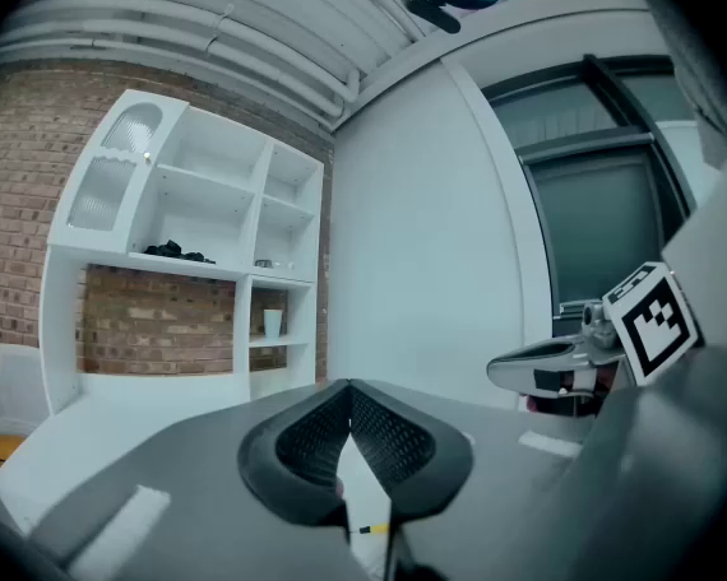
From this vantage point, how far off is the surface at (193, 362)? 26.2 inches
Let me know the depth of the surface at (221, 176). 29.6 inches
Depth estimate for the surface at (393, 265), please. 38.4 inches
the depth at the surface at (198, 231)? 26.6 inches
